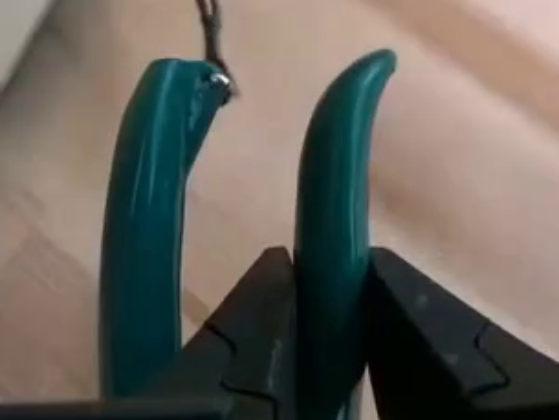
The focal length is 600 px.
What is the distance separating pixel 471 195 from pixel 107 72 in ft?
0.31

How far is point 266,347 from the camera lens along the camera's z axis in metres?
0.07

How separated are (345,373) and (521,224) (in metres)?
0.08

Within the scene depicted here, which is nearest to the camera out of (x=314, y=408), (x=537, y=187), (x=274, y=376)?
(x=274, y=376)

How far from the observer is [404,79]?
14.5 centimetres

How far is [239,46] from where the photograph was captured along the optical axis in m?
0.15

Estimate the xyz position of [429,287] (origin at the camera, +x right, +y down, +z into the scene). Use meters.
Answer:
(0.022, 0.011, 0.088)

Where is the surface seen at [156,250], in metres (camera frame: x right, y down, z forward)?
(-0.020, 0.006, 0.098)

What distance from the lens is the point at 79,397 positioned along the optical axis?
145 mm

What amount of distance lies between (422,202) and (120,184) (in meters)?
0.08

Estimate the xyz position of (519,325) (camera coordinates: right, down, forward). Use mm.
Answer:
(57, 27, 142)

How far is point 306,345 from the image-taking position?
0.09 meters

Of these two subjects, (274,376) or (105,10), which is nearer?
(274,376)

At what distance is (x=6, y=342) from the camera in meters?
0.15

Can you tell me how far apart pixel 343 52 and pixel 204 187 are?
0.158 ft

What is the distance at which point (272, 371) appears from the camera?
0.209 ft

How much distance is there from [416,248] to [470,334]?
0.237 feet

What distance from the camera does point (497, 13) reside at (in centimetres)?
14.4

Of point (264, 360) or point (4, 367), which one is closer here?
point (264, 360)

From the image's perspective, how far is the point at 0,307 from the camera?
14.7 cm

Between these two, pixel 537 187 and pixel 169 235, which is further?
pixel 537 187

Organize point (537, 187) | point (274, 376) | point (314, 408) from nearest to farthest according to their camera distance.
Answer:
1. point (274, 376)
2. point (314, 408)
3. point (537, 187)

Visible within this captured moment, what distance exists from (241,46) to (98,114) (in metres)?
0.04
